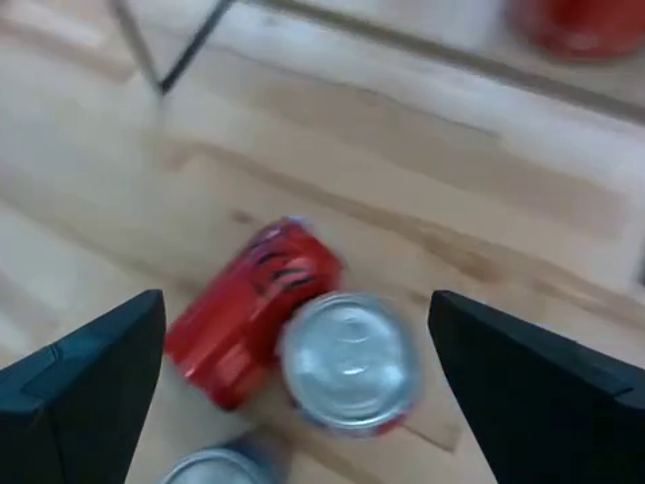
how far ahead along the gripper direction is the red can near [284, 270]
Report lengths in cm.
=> The forward offset of the red can near [284, 270] from the gripper's fingertips along the tool axis is 14.2 centimetres.
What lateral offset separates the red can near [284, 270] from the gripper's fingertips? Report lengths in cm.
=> Centering the tool tip on the red can near [284, 270] calls for a sideways translation of 0.2 centimetres left.
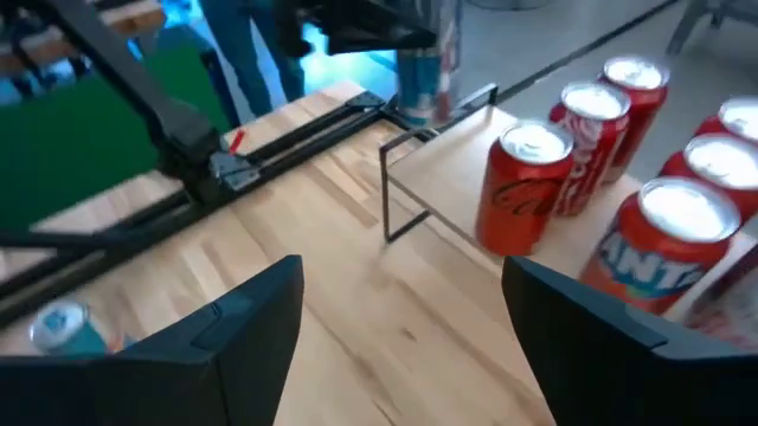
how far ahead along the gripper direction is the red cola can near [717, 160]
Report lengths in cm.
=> The forward offset of the red cola can near [717, 160] from the gripper's fingertips along the tool axis is 17.6 centimetres.
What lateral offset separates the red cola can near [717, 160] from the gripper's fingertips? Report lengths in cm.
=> Centering the tool tip on the red cola can near [717, 160] calls for a sideways translation of 23.3 centimetres right.
